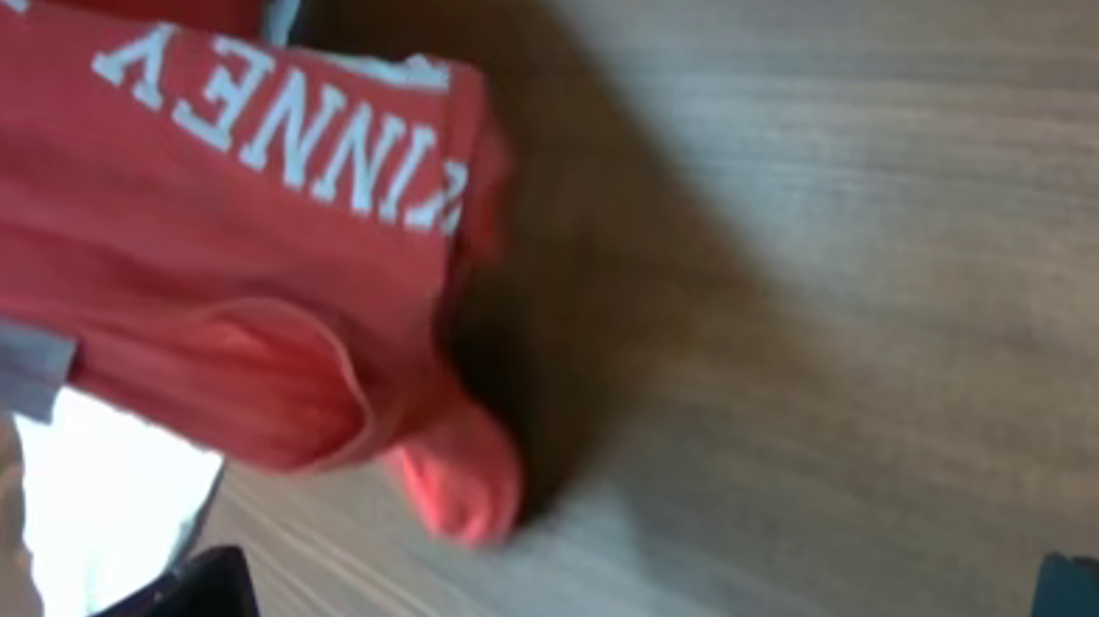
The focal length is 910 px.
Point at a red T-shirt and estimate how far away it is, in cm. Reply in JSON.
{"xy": [178, 192], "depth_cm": 30.7}
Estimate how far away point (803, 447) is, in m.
0.364
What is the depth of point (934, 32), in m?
0.379
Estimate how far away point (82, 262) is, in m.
0.301
